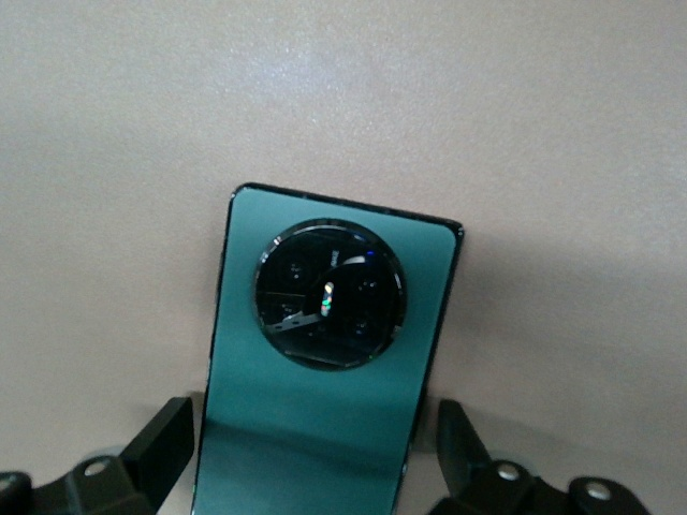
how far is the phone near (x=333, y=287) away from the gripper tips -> Approximately 2.5 inches.
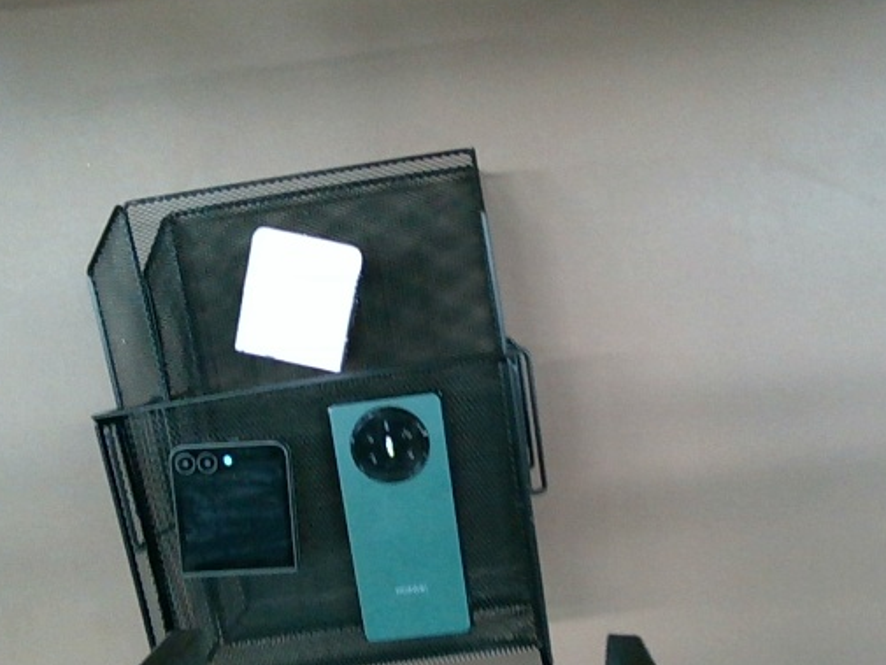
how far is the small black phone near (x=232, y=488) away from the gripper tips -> Approximately 11.0 inches.
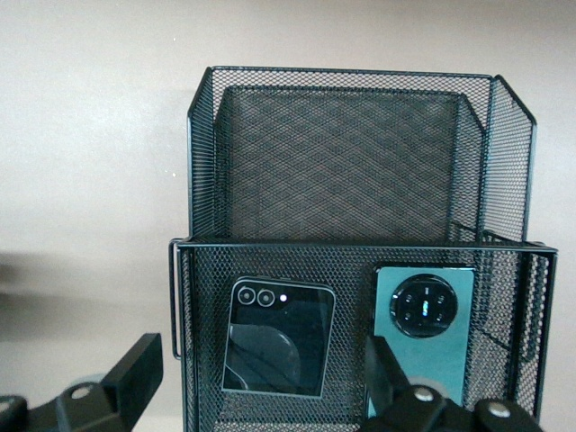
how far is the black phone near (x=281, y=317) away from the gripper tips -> Approximately 3.0 inches.
